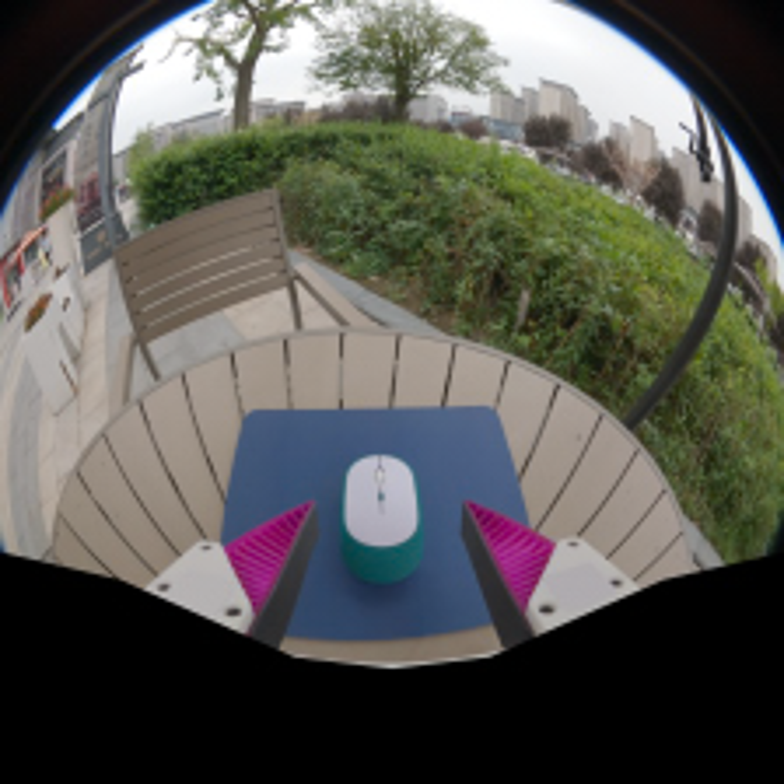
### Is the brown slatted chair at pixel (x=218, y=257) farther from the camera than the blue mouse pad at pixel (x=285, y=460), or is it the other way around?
The brown slatted chair

